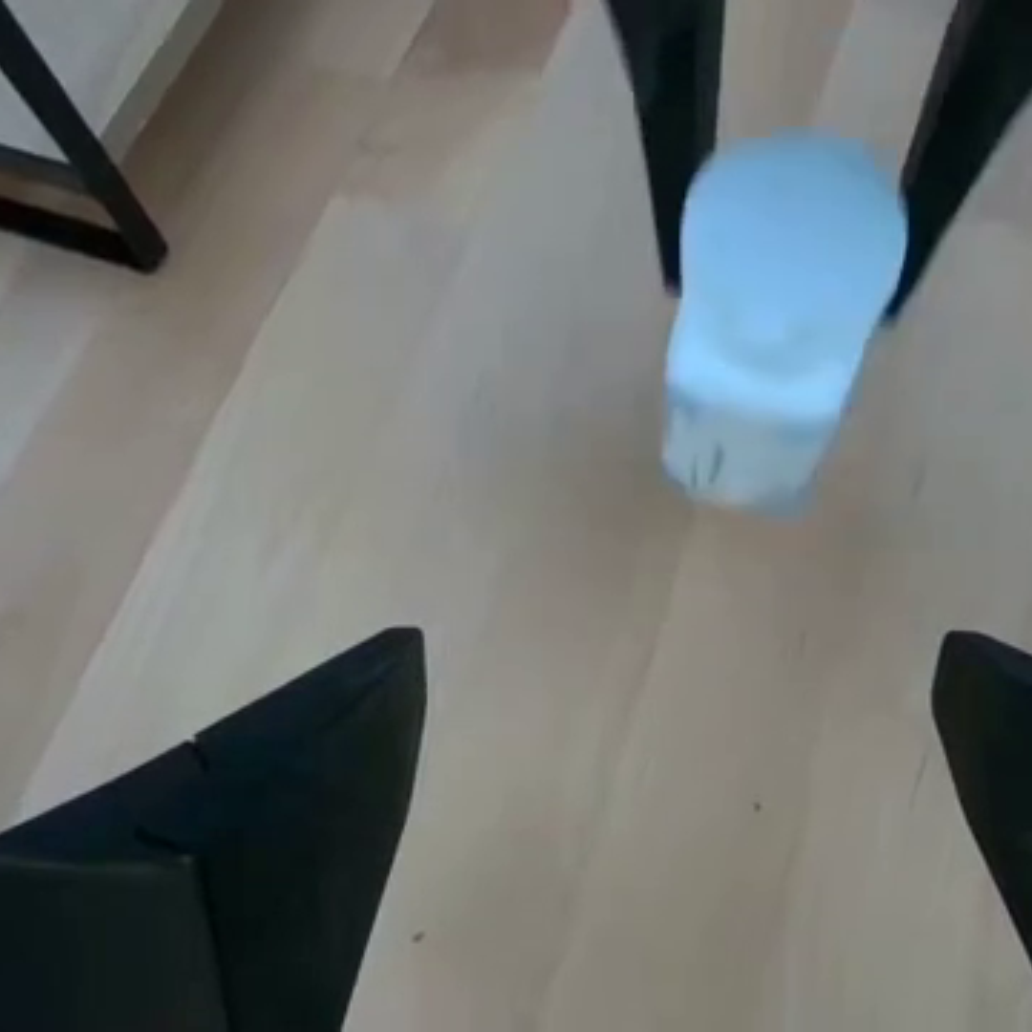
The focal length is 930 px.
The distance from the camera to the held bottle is 158mm.
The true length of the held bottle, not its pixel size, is 81mm.
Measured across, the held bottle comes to 35mm.
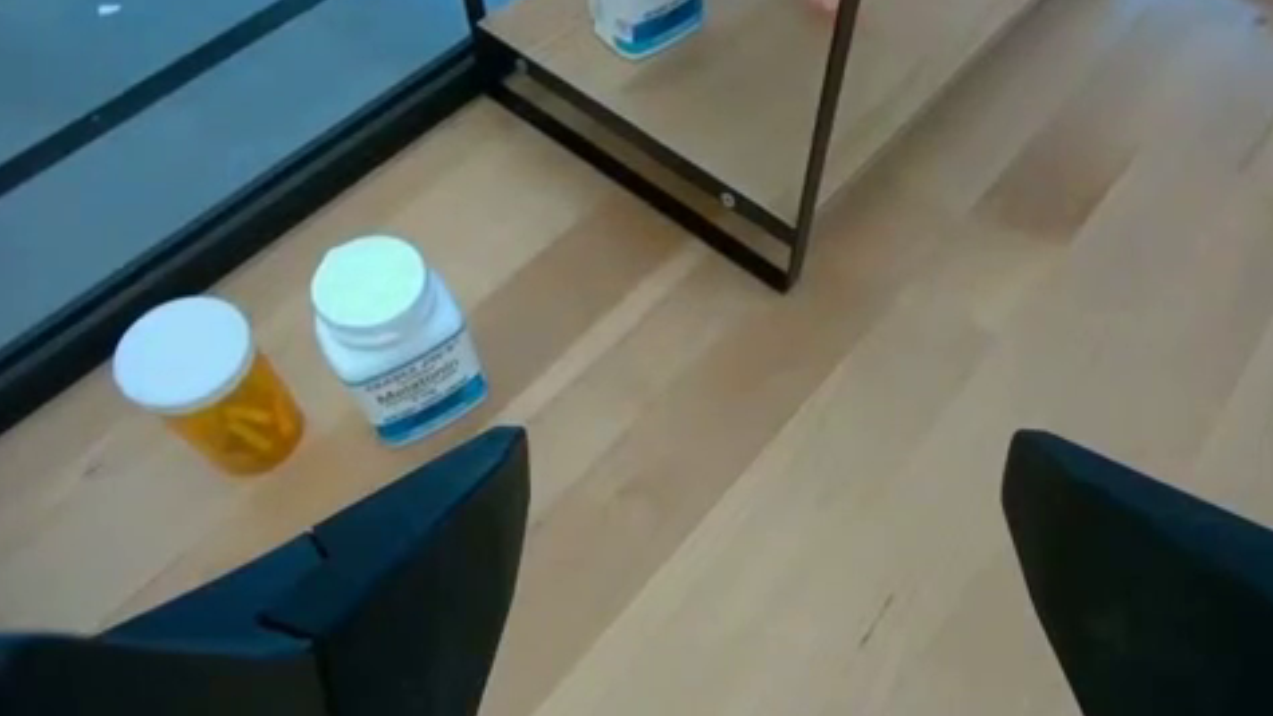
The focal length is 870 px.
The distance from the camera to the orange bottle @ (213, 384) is 293mm.
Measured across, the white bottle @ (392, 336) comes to 50mm.
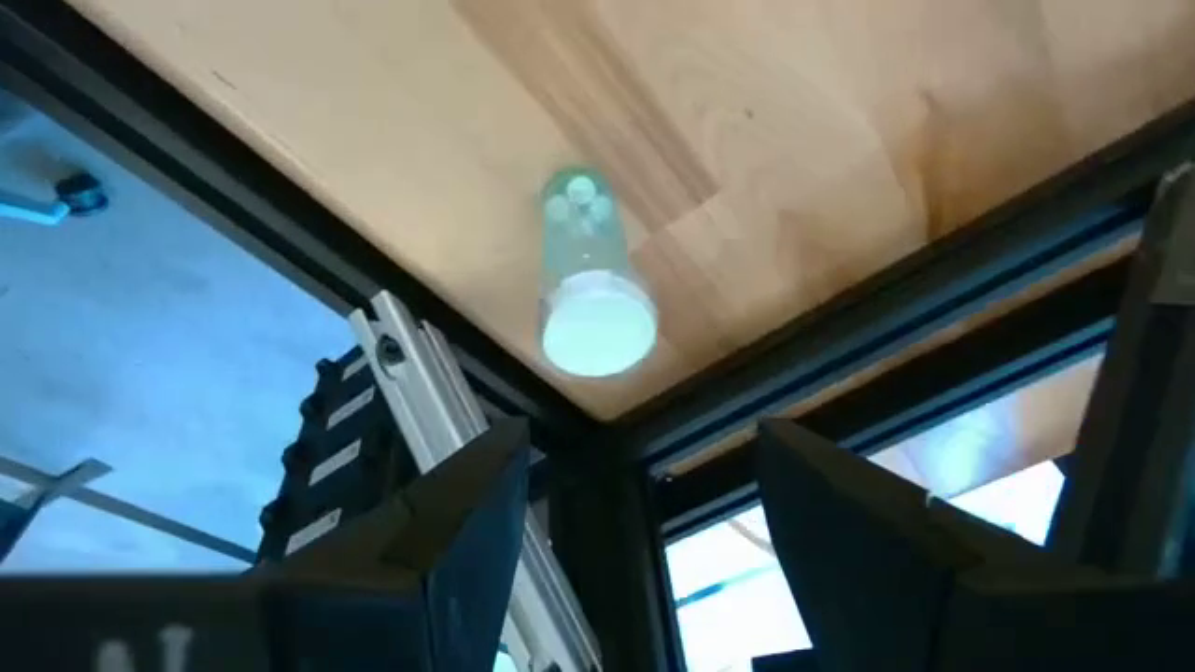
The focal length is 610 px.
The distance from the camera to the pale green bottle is 127mm.
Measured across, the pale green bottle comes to 23mm.
